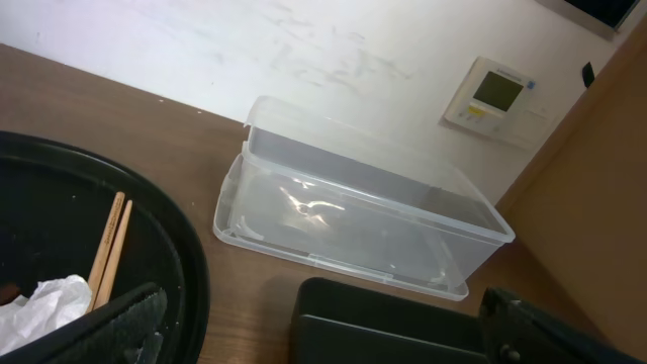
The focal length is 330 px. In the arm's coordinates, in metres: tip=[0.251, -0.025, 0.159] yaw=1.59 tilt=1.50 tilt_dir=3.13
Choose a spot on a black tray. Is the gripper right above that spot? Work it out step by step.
Black tray: at (62, 182)
Going straight down, the gripper lands: below the picture
Gap right in the picture ~ -0.207 m
Gap up in the picture ~ 0.209 m
Picture right, in the arm's axes = (cos(yaw), sin(yaw)) = (cos(1.59), sin(1.59)) = (-0.019, 1.000)
Picture up, in the arm's axes = (-sin(yaw), cos(yaw)) = (-1.000, -0.019)
Move = gap right * picture right + gap up * picture up = -0.207 * (-0.019, 1.000) + 0.209 * (-1.000, -0.019) = (-0.205, -0.211) m
Goal = tip + move = (0.251, -0.025) + (-0.205, -0.211) = (0.046, -0.236) m
Length of the move = sqrt((-0.205)**2 + (-0.211)**2) = 0.294 m
Lined up (within 0.02 m)? 0.294 >= 0.02, so no
